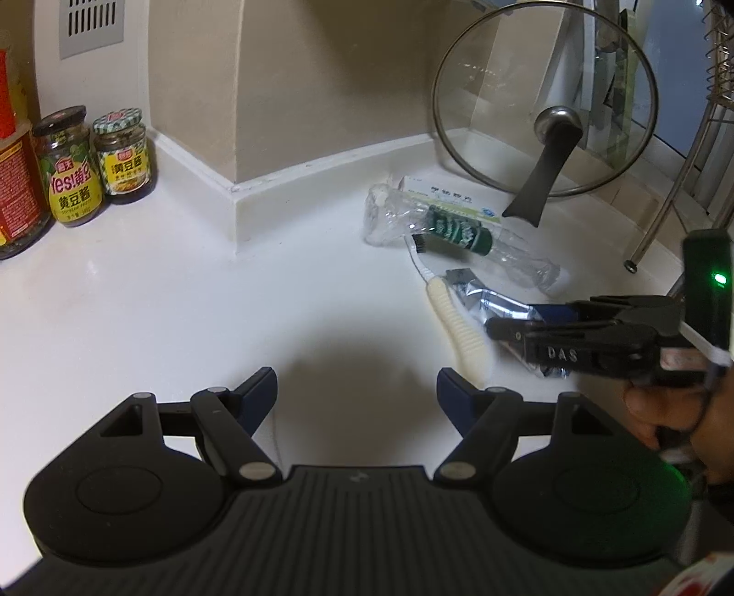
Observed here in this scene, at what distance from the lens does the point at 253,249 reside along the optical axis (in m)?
0.291

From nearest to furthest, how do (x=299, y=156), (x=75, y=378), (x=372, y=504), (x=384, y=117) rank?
(x=372, y=504)
(x=75, y=378)
(x=299, y=156)
(x=384, y=117)

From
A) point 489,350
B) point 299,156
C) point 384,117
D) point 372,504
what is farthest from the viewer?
point 384,117

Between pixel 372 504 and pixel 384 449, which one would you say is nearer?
pixel 372 504

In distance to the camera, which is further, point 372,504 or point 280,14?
point 280,14

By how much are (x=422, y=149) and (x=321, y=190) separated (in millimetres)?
193

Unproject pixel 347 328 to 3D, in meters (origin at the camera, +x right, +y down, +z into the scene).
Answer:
(-0.008, 0.028, 0.249)

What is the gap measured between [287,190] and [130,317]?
170mm

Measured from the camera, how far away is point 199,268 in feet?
0.872

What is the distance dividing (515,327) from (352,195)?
0.228m

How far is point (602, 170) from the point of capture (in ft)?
1.390

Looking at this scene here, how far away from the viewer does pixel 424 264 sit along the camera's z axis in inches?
12.28

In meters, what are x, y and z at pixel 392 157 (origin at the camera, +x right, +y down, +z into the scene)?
(0.041, -0.159, 0.389)

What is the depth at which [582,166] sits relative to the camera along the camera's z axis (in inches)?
17.52

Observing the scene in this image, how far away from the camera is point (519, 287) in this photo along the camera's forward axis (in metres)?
0.324

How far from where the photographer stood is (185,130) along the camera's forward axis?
0.281 metres

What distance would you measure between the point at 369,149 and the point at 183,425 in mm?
343

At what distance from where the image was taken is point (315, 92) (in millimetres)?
259

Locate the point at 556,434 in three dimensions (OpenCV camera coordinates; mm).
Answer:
(47, 35, 67)

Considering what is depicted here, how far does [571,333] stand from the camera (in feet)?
0.574

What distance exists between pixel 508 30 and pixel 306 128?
16.70 inches

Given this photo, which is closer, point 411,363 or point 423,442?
point 423,442

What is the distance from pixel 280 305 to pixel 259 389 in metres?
0.140
